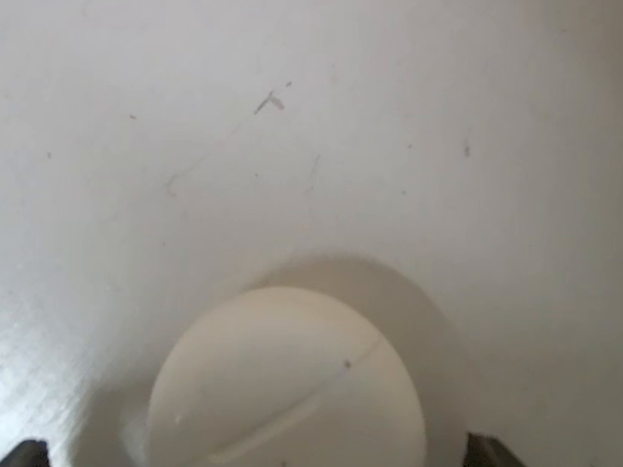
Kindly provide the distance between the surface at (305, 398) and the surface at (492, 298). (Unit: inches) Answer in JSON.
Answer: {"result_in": 1.7}
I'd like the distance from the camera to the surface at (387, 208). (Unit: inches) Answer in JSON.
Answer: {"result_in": 4.2}
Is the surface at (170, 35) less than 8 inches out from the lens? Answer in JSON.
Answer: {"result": true}
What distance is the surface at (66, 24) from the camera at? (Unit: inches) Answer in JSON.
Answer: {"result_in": 3.9}
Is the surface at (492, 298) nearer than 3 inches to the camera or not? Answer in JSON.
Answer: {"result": false}
